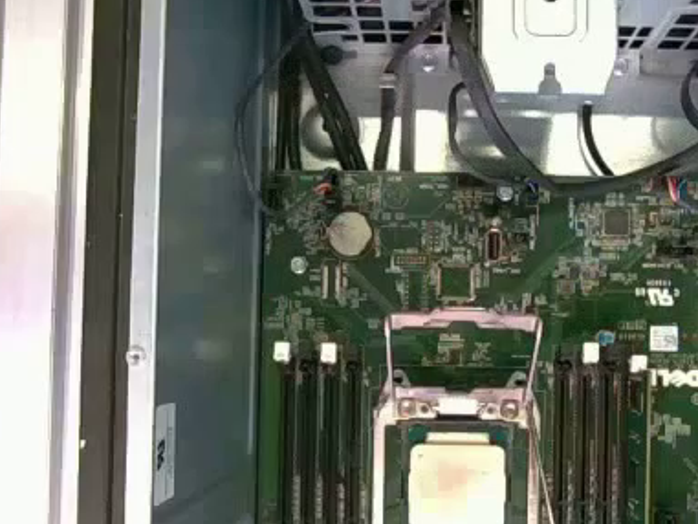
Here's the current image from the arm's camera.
What distance separates the spot at pixel column 319, row 178 from the camera?
1) 15.6 cm 2) 34.1 cm

2

the depth at the spot at pixel column 394, row 497?
1) 32.3 cm 2) 21.4 cm

1

Which of the spot at pixel column 559, row 182 and the spot at pixel column 178, row 491 is at the greater distance from the camera?
1) the spot at pixel column 559, row 182 2) the spot at pixel column 178, row 491

1

Can you measure the spot at pixel column 559, row 182 to the spot at pixel column 442, row 217?
1) 5.5 cm 2) 2.8 cm 3) 11.1 cm 4) 1.4 cm

1

Quick one: depth of the spot at pixel column 429, row 286?
1) 20.2 cm 2) 33.7 cm

2

Is the spot at pixel column 290, row 523 less than 50 cm away from where the picture was taken?
1) No 2) Yes

2

Find the depth of the spot at pixel column 442, row 217.
1) 73.8 cm 2) 161.5 cm 3) 15.4 cm 4) 33.7 cm

4

